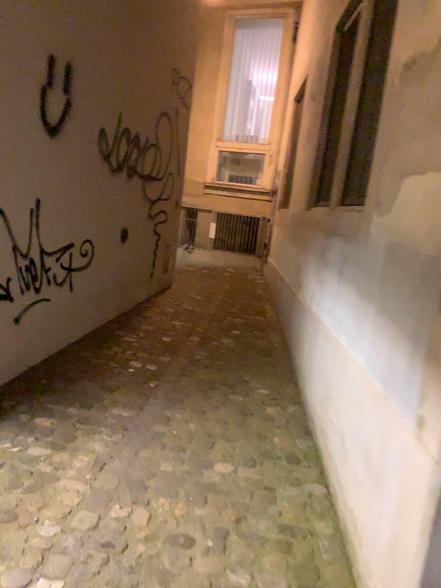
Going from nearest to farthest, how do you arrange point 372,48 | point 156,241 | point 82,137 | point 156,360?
point 372,48 < point 82,137 < point 156,360 < point 156,241

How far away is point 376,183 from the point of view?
206cm

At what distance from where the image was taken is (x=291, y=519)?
6.13 feet

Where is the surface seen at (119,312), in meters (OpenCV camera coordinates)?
(-0.82, 0.20, 3.96)

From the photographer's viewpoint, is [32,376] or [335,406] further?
[32,376]

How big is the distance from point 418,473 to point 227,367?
2.05m

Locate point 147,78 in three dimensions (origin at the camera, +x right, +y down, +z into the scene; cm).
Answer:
(-55, -160, 371)

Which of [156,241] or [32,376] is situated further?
[156,241]

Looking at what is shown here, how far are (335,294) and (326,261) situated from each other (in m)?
0.38

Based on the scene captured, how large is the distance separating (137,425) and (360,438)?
1113 mm

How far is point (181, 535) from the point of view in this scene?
173 cm

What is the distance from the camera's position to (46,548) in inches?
62.7

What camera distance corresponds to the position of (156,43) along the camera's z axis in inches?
149

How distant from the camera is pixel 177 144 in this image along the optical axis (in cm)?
457

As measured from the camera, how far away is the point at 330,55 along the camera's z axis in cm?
400

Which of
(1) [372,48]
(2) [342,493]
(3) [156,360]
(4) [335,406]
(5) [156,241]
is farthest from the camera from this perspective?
(5) [156,241]

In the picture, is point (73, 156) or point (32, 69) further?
point (73, 156)

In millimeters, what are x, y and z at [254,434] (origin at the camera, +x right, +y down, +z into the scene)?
(178, 737, 2449)

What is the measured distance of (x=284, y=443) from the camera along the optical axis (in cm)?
240

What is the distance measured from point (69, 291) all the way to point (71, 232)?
1.26 feet

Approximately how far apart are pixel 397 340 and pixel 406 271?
23 centimetres

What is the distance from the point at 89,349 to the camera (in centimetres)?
323

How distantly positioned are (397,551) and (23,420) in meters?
1.73
